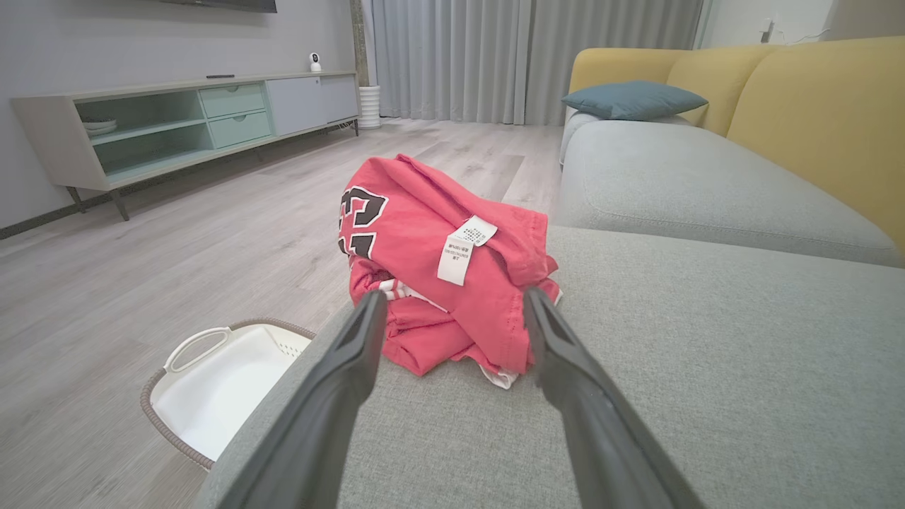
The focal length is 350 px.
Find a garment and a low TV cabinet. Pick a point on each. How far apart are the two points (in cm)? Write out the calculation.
Garment: at (452, 268), depth: about 26.0 cm
Low TV cabinet: at (191, 128), depth: about 172.8 cm
Gap in the image plane: about 152.8 cm
Depth gap = 172.8 - 26.0 = 146.8 cm
Total distance = sqrt(gap in the image plane^2 + depth gap^2) = sqrt(152.8^2 + 146.8^2) = 211.9 cm
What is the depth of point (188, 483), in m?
0.544
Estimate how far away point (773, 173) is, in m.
0.790
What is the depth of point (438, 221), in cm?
28.7
